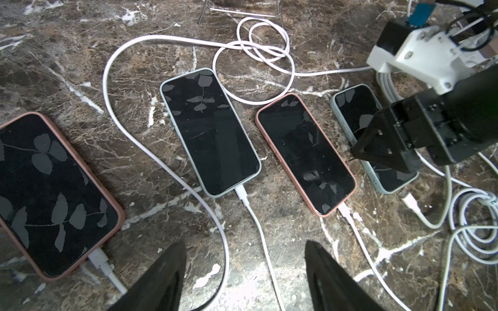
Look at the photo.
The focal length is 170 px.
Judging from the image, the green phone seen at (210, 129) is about 149 mm long.
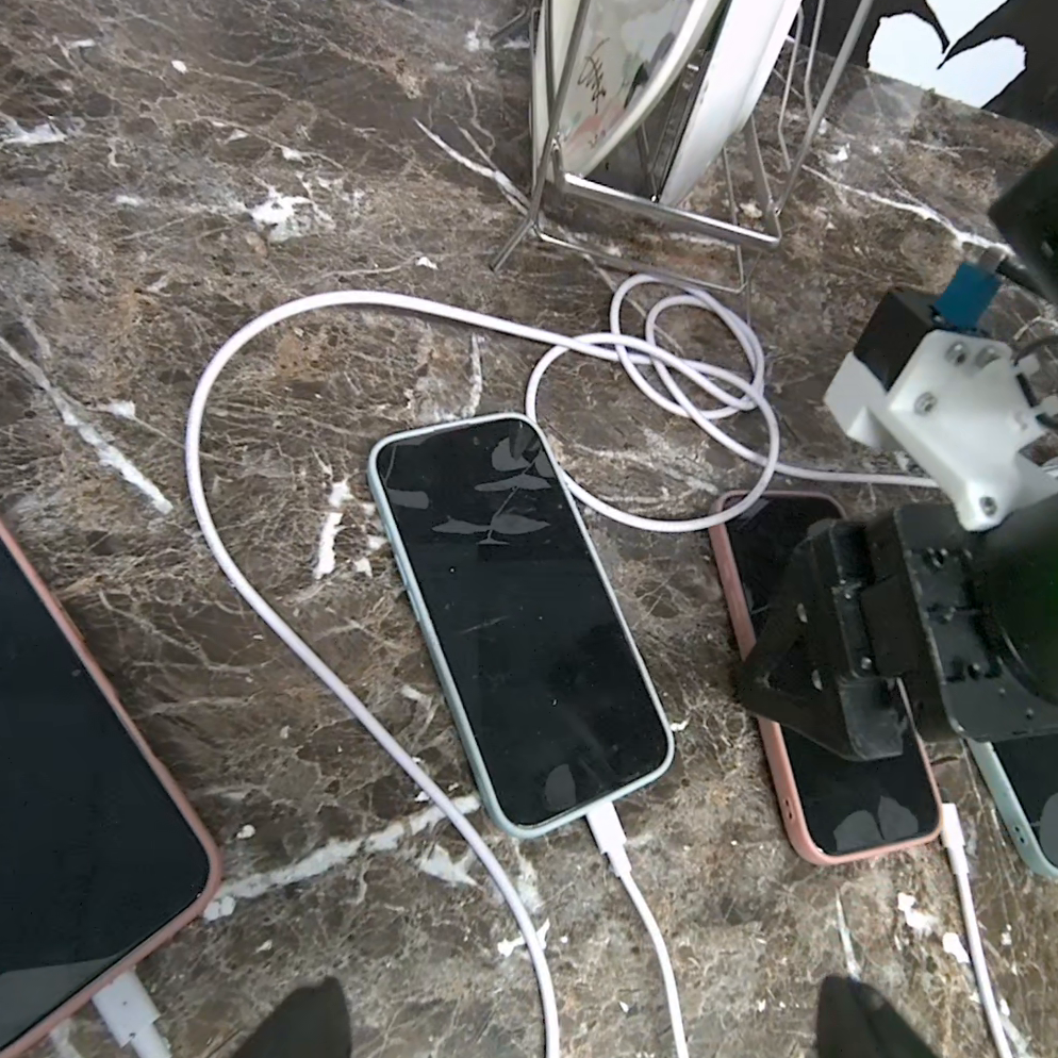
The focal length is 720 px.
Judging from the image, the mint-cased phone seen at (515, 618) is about 149 mm long.
